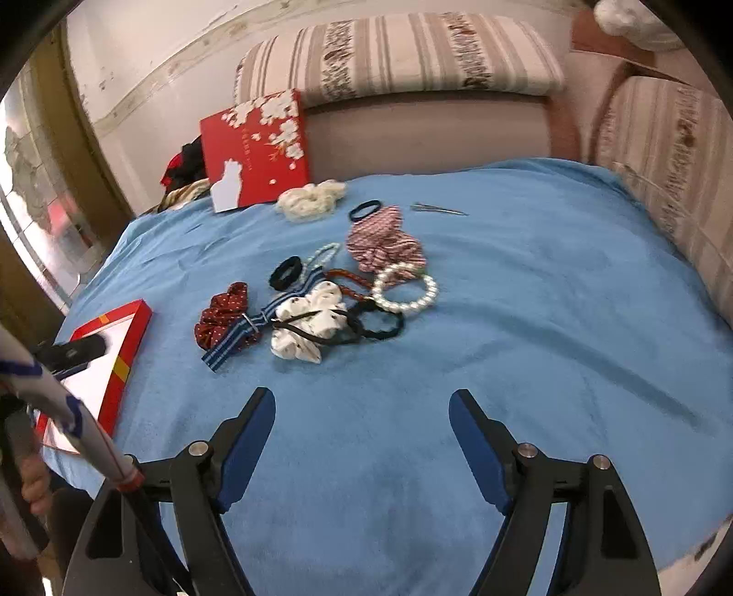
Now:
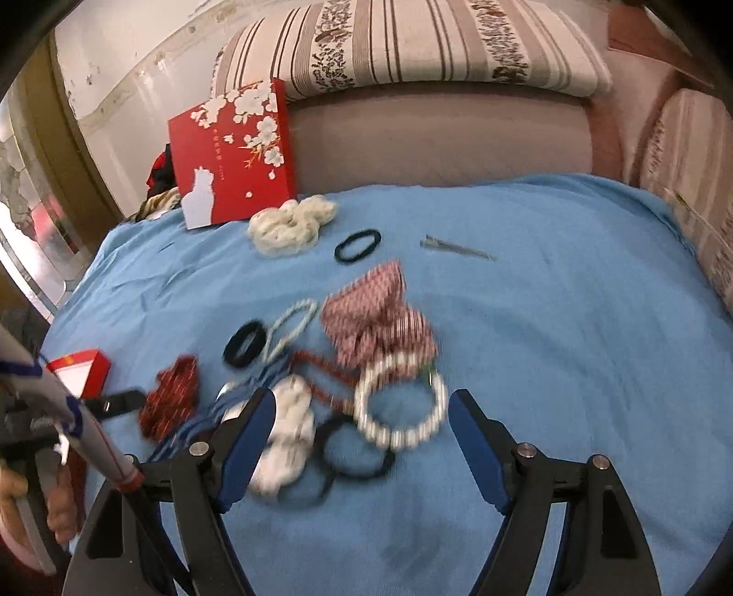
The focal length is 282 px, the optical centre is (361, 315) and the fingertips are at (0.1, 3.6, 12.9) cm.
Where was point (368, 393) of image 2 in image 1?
[382, 283]
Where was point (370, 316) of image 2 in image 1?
[380, 235]
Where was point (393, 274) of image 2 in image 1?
[394, 211]
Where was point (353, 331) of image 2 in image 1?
[369, 247]
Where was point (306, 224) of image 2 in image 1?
[325, 198]
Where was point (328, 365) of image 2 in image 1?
[352, 276]
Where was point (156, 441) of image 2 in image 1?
[210, 346]
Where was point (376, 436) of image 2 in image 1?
[390, 306]
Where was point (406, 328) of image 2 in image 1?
[405, 244]
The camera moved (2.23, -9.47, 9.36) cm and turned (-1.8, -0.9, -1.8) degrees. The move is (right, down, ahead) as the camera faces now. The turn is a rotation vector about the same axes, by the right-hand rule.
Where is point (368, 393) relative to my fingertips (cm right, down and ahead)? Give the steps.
Same point in image 1: (382, 283)
Lens distortion: small
With the camera's turn undone = (382, 283) rotated by (1.8, 0.9, 1.8) degrees = (388, 275)
Parallax in y = 275 - 393 = -118 px
Pixels from centre = 275 - 315 = -40 px
Depth = (focal length * move down - pixels from centre * move ahead) / parallax = (282 * (-9.47) - (-40) * 9.36) / (-118) = (-2670.54 - (-374.4)) / (-118) = -2296.14 / (-118) = 19.5 cm
Right of the camera ≈ 0.4 cm
Down from the camera ≈ 5.6 cm
From the fingertips = (right, down, depth) - fingertips = (0.4, 5.6, 19.5) - (0.1, 3.6, 12.9) = (0.3, 2.0, 6.6) cm
Between the fingers? no
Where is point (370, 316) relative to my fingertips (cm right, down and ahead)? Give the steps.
Same point in image 1: (380, 235)
Lens distortion: small
With the camera's turn undone = (380, 235) rotated by (1.8, 0.9, 1.8) degrees = (387, 226)
Parallax in y = 226 - 316 = -90 px
Pixels from centre = 226 - 315 = -89 px
Depth = (focal length * move down - pixels from centre * move ahead) / parallax = (282 * (-9.47) - (-89) * 9.36) / (-90) = (-2670.54 - (-833.04)) / (-90) = -1837.5 / (-90) = 20.4 cm
Right of the camera = (x - centre x) * depth / focal length = (370 - 361) * 20.4 / 282 = 0.7 cm
Down from the camera = (y - centre y) * depth / focal length = (316 - 315) * 20.4 / 282 = 0.1 cm
From the fingertips = (right, down, depth) - fingertips = (0.7, 0.1, 20.4) - (0.1, 3.6, 12.9) = (0.6, -3.5, 7.5) cm
Between the fingers? no
